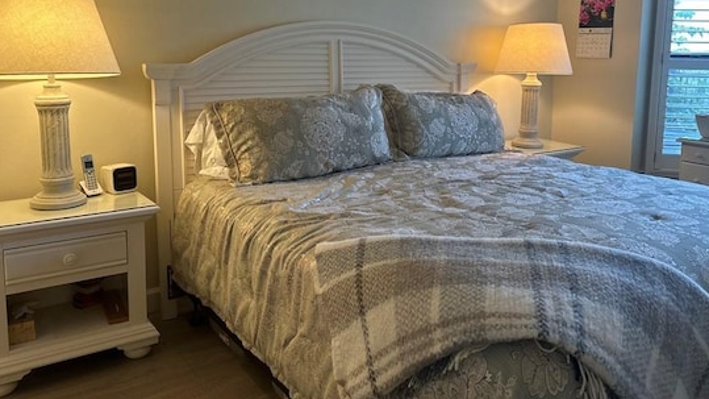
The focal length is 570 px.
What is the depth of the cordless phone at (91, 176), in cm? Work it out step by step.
Opposite edges: (82, 155), (94, 196)
Physical span across the view ~ 18.0 cm
Span in pixels = sqrt((94 - 82)**2 + (196 - 155)**2) = 43 px
Distance from the camera = focal length * physical span / span in pixels = 570 * 18.0 / 43 = 238.6 cm
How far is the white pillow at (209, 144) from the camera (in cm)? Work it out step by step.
Opposite edges: (202, 110), (225, 179)
Physical span across the view ~ 33.6 cm
Span in pixels = sqrt((225 - 202)**2 + (179 - 110)**2) = 73 px
Distance from the camera = focal length * physical span / span in pixels = 570 * 33.6 / 73 = 262.4 cm
